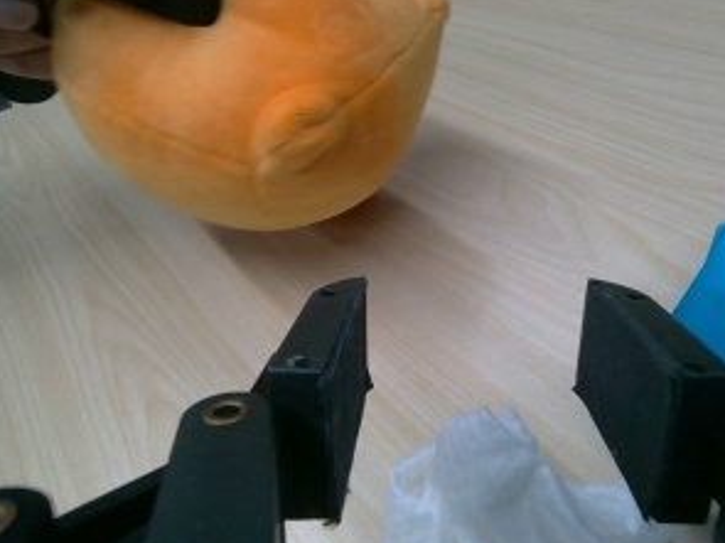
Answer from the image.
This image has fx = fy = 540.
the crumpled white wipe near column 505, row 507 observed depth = 11.6cm.
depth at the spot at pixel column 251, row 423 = 6.7cm.
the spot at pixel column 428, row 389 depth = 18.7cm.
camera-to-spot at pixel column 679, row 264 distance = 19.2cm.
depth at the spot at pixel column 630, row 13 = 33.7cm.
